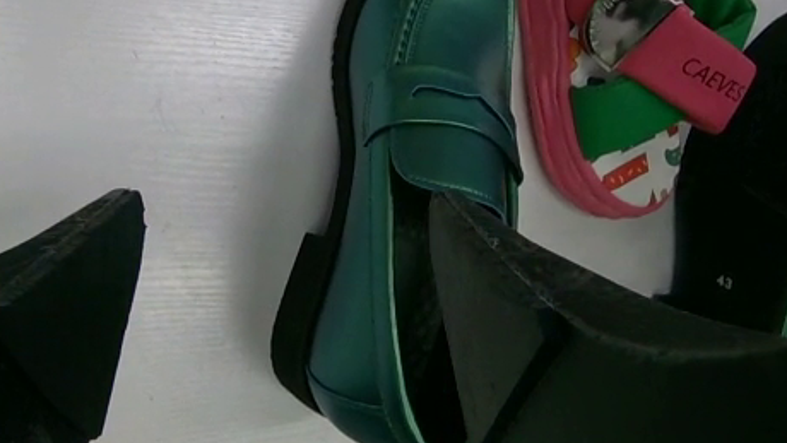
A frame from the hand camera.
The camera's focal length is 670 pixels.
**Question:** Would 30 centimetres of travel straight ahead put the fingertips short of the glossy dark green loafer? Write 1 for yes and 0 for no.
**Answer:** 0

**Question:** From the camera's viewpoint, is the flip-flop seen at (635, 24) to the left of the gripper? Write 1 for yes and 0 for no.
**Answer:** 0

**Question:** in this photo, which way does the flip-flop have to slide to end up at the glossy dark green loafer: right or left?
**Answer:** left

